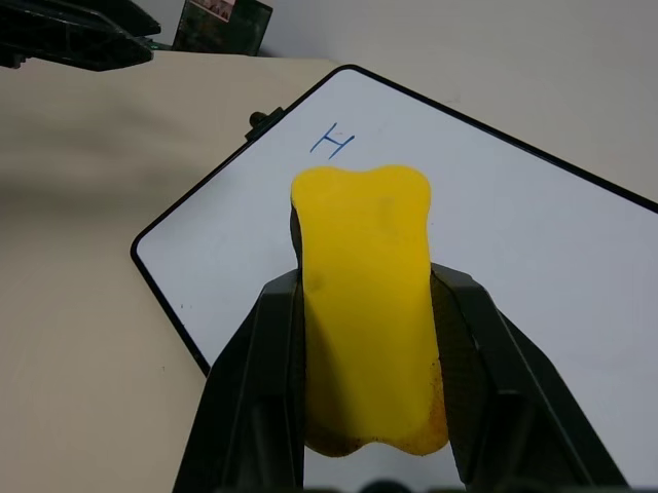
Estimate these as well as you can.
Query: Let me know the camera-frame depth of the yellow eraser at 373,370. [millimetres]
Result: From where the picture was taken, the yellow eraser at 373,370 is about 84 millimetres away.
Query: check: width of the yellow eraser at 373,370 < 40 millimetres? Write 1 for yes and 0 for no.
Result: 1
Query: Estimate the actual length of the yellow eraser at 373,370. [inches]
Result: The physical length of the yellow eraser at 373,370 comes to roughly 2.4 inches.
